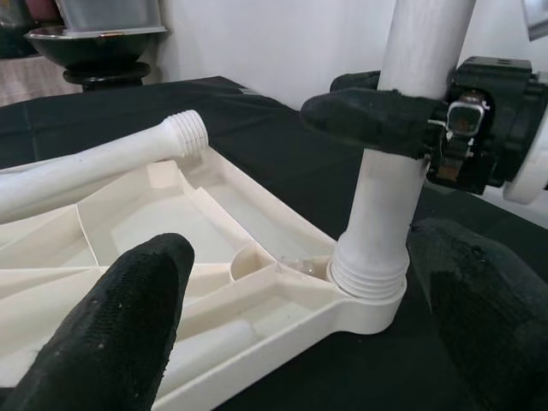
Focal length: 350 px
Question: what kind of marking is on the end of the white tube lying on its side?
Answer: ridged rings, like screw threads

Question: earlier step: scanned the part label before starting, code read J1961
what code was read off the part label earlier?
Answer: J1961

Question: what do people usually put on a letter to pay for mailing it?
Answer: a postage stamp

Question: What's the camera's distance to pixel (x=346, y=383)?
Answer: About 21.0 centimeters from the camera.

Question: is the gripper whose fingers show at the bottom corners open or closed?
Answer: open

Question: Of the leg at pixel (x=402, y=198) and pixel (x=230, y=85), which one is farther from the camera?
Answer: Pixel (x=230, y=85), it's more distant.

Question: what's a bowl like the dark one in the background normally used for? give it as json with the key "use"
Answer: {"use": "holding food or other items"}

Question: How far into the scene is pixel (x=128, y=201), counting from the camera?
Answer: 36.2 centimeters or so.

